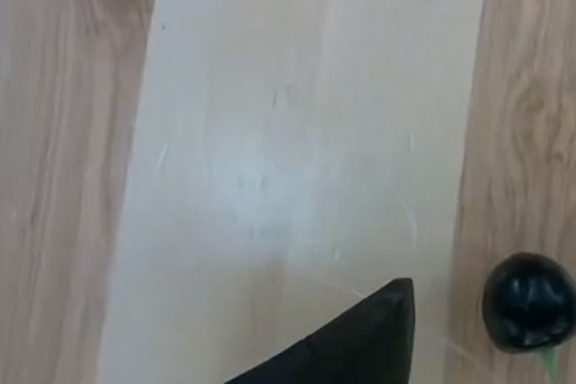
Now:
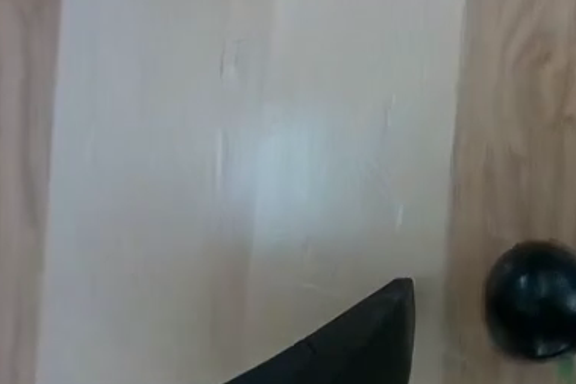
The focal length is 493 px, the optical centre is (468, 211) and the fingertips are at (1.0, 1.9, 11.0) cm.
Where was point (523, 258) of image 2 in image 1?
[517, 266]
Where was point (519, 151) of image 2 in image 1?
[515, 179]
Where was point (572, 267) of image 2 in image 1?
[557, 275]
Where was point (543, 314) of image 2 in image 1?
[530, 313]
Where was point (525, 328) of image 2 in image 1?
[515, 324]
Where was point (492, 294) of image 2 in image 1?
[489, 296]
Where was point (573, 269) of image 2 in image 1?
[558, 276]
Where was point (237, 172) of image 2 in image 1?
[279, 191]
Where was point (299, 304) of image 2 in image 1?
[326, 303]
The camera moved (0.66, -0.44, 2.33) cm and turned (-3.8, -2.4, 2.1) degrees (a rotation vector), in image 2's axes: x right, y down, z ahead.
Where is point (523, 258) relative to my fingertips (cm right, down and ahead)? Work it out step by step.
In image 1: (517, 266)
Lens distortion: small
Corrected for the turn = (517, 266) rotated by (3.8, 2.4, -2.1) degrees = (539, 231)
Parallax in y = 231 - 258 = -27 px
Pixels from centre = 231 - 211 = 20 px
Depth = (focal length * move down - pixels from centre * move ahead) / parallax = (493 * (-0.44) - 20 * 2.33) / (-27) = (-216.92 - 46.6) / (-27) = -263.52 / (-27) = 9.8 cm
Right of the camera = (x - centre x) * depth / focal length = (523 - 468) * 9.8 / 493 = 1.1 cm
Down from the camera = (y - centre y) * depth / focal length = (258 - 211) * 9.8 / 493 = 0.9 cm
From the fingertips = (right, down, depth) - fingertips = (1.1, 0.9, 9.8) - (1.0, 1.9, 11.0) = (0.1, -1.0, -1.2) cm
Would closing now pinch that exact spot? maybe
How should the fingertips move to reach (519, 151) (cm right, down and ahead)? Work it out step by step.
In image 1: (515, 179)
Lens distortion: small
Corrected for the turn = (515, 179) rotated by (3.8, 2.4, -2.1) degrees = (534, 144)
Parallax in x = 534 - 519 = 15 px
Pixels from centre = 534 - 468 = 66 px
Depth = (focal length * move right - pixels from centre * move ahead) / parallax = (493 * 0.66 - 66 * 2.33) / 15 = (325.38 - 153.78) / 15 = 171.6 / 15 = 11.4 cm
Right of the camera = (x - centre x) * depth / focal length = (519 - 468) * 11.4 / 493 = 1.2 cm
Down from the camera = (y - centre y) * depth / focal length = (151 - 211) * 11.4 / 493 = -1.4 cm
From the fingertips = (right, down, depth) - fingertips = (1.2, -1.4, 11.4) - (1.0, 1.9, 11.0) = (0.2, -3.3, 0.4) cm
Would closing now pinch that exact spot? no
